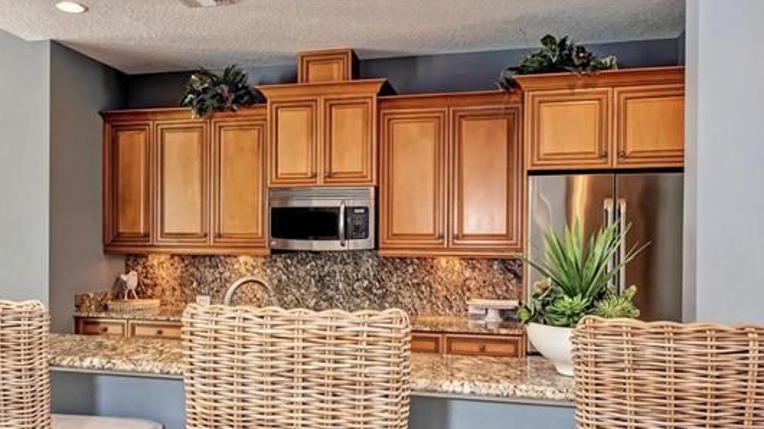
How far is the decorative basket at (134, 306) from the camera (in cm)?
479.3
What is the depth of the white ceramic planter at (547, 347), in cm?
167.0
